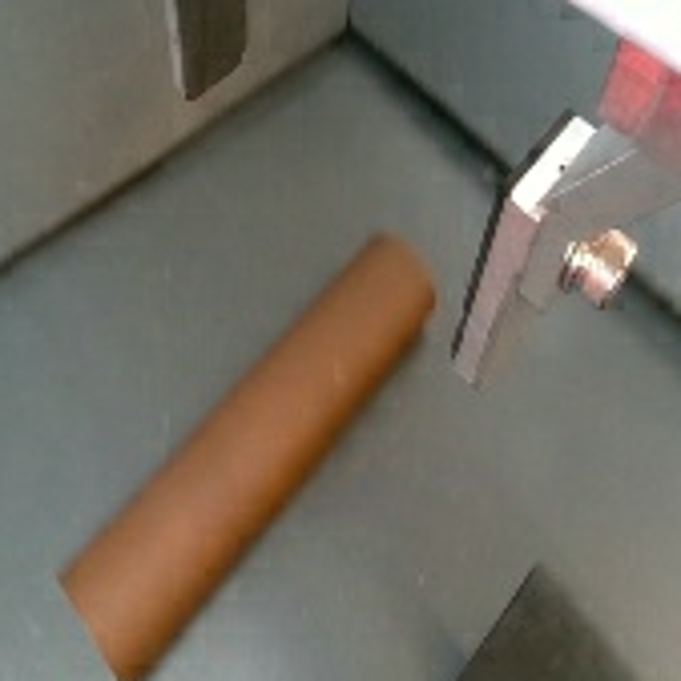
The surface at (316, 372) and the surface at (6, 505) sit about 11 centimetres from each other.
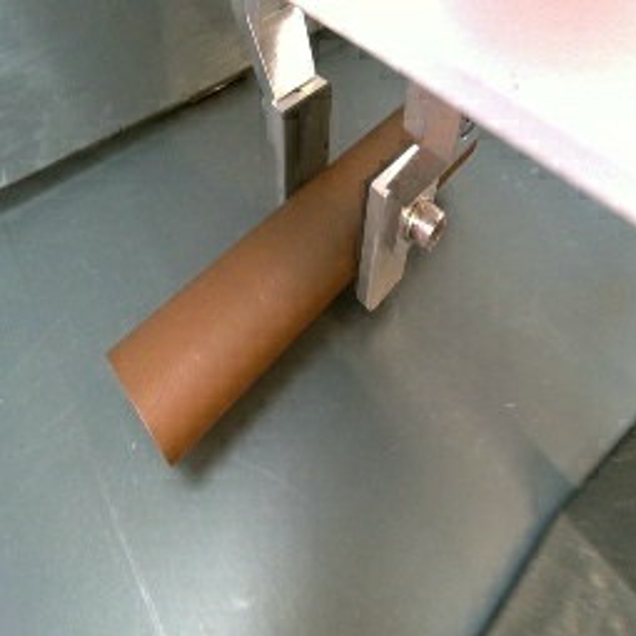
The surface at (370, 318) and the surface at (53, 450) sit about 11 centimetres from each other.
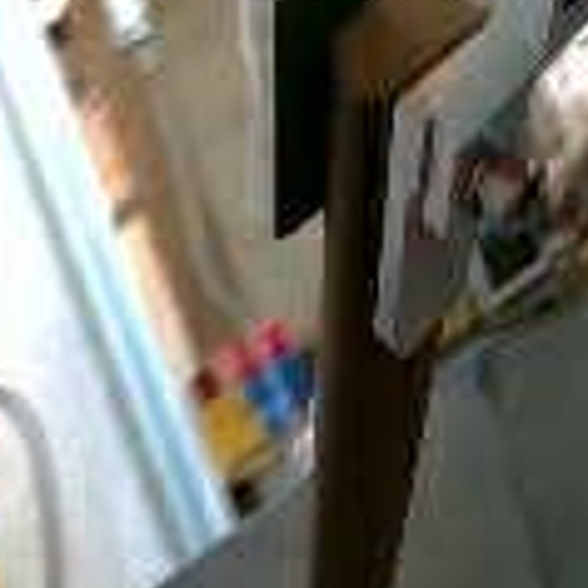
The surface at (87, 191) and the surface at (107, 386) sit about 12 centimetres from each other.
